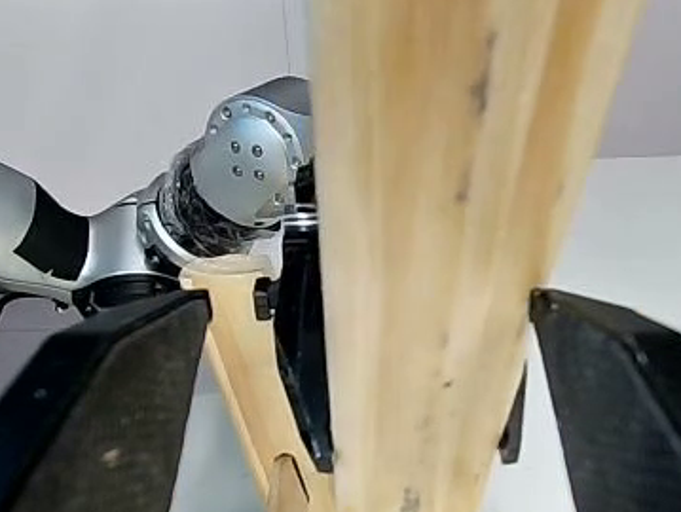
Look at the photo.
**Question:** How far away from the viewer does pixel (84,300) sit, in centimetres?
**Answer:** From the viewpoint of this photo, pixel (84,300) is 37.7 cm away.

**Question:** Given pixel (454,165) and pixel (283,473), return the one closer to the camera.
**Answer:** Of pixel (283,473) and pixel (454,165), the one nearer the lens is pixel (454,165).

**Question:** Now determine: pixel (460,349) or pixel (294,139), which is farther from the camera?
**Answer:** Between pixel (460,349) and pixel (294,139), the object deeper in the scene is pixel (294,139).

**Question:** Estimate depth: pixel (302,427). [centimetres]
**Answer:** The estimated depth of pixel (302,427) from the camera is 14.1 cm.

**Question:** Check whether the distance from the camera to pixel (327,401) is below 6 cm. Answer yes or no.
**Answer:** no

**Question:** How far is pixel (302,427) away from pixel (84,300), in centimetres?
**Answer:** distance from pixel (302,427) to pixel (84,300) is roughly 28.0 cm

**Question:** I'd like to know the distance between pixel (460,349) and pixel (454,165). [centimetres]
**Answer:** Measured point to point, pixel (460,349) and pixel (454,165) are 3.8 cm apart.

